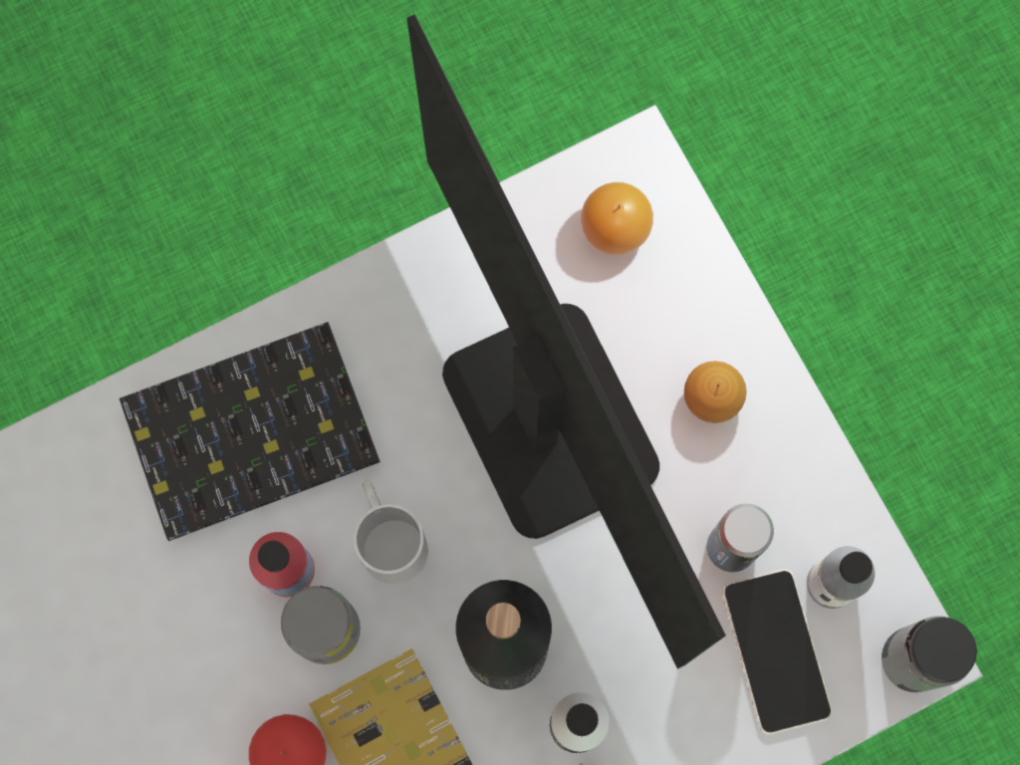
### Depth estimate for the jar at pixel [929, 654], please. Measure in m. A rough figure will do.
About 1.7 m.

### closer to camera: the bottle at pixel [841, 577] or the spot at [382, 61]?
The bottle at pixel [841, 577].

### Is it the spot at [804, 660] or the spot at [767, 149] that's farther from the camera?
The spot at [767, 149].

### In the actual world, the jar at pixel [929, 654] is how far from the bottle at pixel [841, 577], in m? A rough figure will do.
About 0.1 m.

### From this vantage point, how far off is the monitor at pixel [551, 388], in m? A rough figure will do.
About 1.6 m.

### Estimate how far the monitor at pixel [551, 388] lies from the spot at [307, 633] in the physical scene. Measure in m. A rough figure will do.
About 0.4 m.

